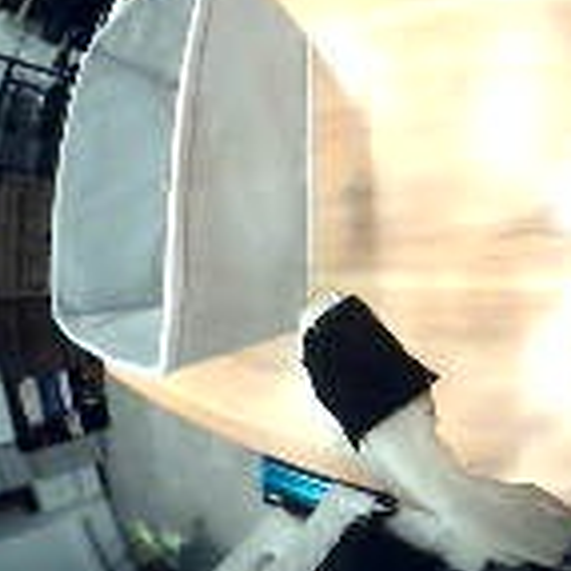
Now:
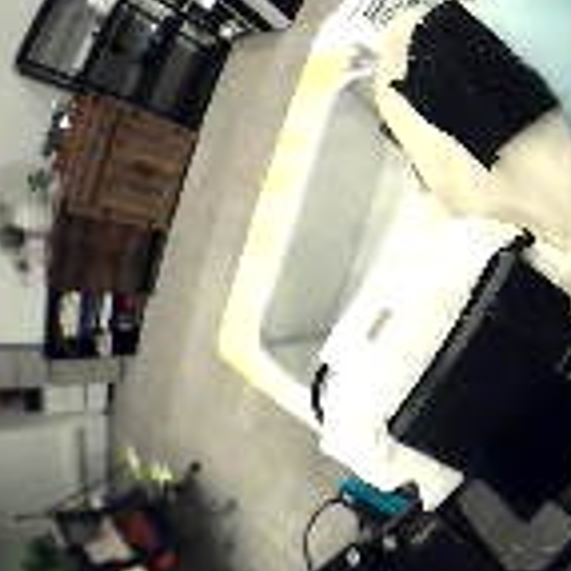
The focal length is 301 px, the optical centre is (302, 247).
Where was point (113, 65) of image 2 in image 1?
[10, 143]
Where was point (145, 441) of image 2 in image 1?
[148, 512]
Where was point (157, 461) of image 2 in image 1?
[168, 529]
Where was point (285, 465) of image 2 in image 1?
hidden
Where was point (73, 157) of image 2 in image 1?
out of view
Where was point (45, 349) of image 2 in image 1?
[18, 442]
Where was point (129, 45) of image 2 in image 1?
[21, 120]
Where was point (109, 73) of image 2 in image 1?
[8, 152]
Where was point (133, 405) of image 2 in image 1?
[126, 480]
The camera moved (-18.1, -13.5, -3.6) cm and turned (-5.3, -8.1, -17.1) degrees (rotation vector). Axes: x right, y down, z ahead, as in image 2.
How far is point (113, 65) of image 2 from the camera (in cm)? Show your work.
Same point in image 1: (10, 143)
Lens distortion: too large to triangulate
Estimated depth: about 179.7 cm
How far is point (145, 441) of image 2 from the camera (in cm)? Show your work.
Same point in image 1: (148, 512)
Lens distortion: too large to triangulate
Estimated depth: about 221.2 cm
